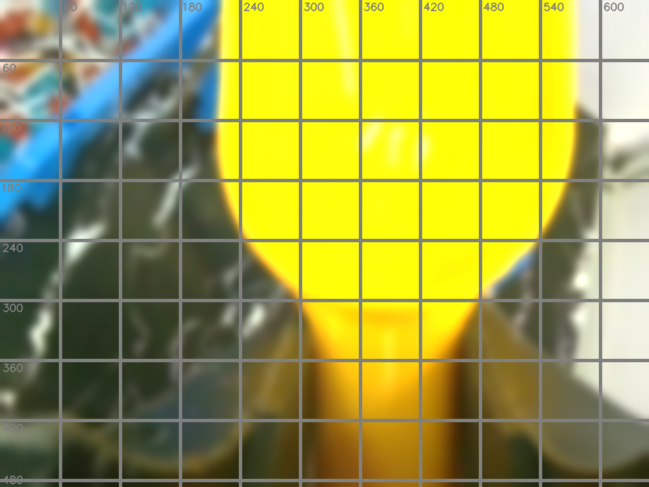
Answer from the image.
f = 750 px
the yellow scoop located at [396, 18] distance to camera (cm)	12.4
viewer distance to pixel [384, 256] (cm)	11.5
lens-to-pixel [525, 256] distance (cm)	61.9
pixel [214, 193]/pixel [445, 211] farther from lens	pixel [214, 193]
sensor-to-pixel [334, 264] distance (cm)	11.5
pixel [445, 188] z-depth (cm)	11.8
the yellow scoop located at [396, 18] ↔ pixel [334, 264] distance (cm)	4.3
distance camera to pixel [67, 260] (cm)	46.0
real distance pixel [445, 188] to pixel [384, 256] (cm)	1.5
